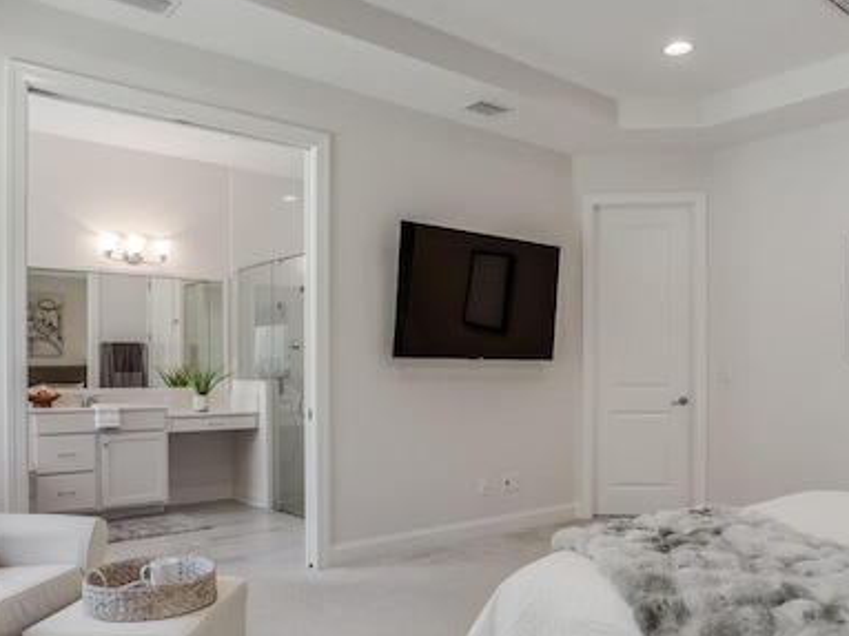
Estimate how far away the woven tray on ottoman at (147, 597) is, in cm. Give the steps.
Opposite edges: (81, 593), (217, 586)
True size ≈ 38.1 cm
Size in pixels = √((217 − 81)² + (593 − 586)²) = 136 px
Focal length ≈ 720 px
Distance from the camera = focal length × true size / size in pixels = 720 × 38.1 / 136 = 201.7 cm
